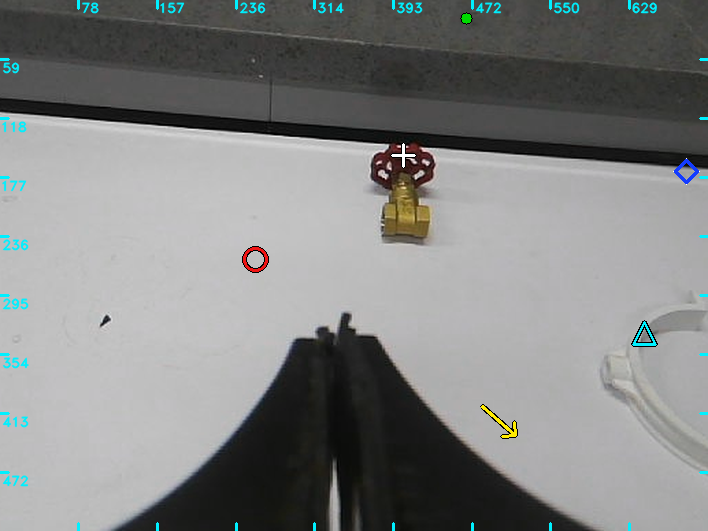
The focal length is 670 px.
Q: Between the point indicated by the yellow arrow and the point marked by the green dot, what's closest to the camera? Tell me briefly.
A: Closer: the point indicated by the yellow arrow
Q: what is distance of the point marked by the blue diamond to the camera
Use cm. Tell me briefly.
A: 61.7 centimeters or so.
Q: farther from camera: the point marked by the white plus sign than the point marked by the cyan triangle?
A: yes
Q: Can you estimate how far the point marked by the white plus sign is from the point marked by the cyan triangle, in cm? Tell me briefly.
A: I get 21.1 centimeters.
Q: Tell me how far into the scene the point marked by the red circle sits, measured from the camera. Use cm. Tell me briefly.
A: 48.1 centimeters, roughly.
